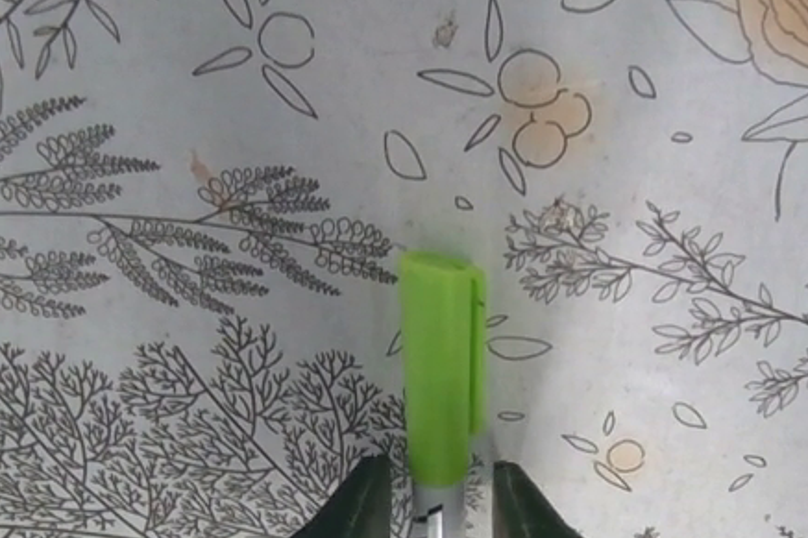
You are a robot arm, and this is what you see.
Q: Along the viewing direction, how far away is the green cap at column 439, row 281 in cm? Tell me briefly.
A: 12.8 centimetres from the camera.
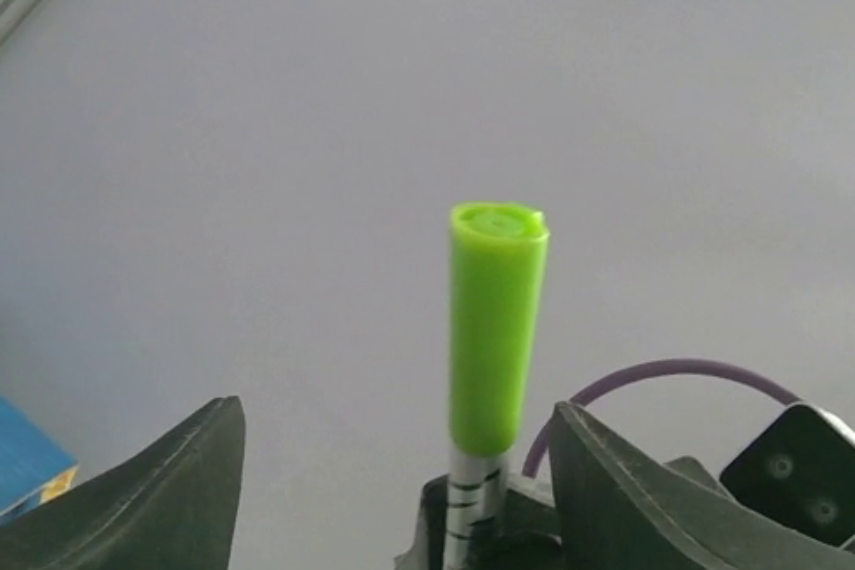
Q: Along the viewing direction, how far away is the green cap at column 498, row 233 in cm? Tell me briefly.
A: 9.3 centimetres from the camera.
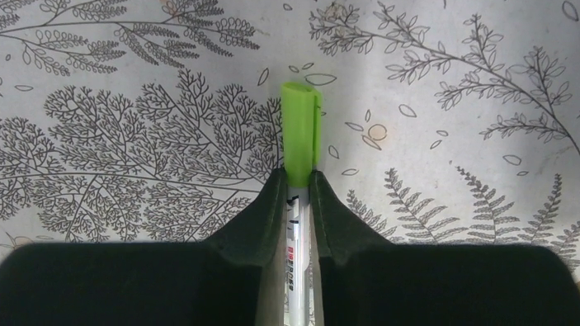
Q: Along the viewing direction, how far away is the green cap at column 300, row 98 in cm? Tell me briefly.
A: 12.6 centimetres from the camera.
